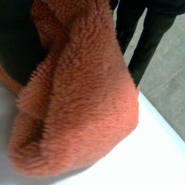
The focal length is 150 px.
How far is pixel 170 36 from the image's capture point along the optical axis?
60.5cm

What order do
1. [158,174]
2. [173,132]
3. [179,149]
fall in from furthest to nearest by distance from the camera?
1. [173,132]
2. [179,149]
3. [158,174]

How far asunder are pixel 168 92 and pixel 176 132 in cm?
14.3

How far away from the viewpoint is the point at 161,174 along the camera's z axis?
0.22 metres

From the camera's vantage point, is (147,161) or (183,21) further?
(183,21)

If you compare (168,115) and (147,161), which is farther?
(168,115)

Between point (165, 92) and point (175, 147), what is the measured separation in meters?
0.26

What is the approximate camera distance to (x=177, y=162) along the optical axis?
1.017 feet

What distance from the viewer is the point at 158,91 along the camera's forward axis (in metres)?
0.61

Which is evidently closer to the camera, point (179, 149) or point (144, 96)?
point (179, 149)

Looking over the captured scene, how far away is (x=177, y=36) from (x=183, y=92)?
21.3 centimetres

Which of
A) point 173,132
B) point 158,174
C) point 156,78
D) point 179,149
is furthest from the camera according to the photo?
point 156,78

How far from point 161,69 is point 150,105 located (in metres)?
0.15

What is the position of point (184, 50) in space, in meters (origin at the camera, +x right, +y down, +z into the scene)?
(0.334, -0.155, 0.578)

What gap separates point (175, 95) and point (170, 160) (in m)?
0.35

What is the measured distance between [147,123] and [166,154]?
71mm

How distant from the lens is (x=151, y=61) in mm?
637

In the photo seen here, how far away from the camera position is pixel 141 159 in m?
0.21

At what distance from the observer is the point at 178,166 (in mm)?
298

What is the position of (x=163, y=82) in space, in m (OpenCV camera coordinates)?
(0.272, -0.040, 0.607)

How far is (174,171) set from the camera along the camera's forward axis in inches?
10.50

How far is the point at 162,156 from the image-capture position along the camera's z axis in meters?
0.27

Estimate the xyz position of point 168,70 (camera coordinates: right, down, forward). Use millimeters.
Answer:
(291, -85, 600)
